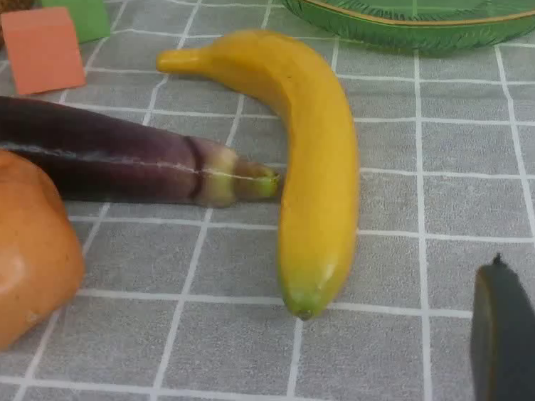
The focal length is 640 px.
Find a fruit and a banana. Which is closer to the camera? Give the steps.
Fruit: at (112, 160), depth: about 28.0 cm
Banana: at (264, 64), depth: about 32.6 cm
Comparison: 28.0 < 32.6
Closer: fruit
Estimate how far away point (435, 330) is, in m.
0.249
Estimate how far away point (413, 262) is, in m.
0.272
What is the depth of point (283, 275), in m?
0.231
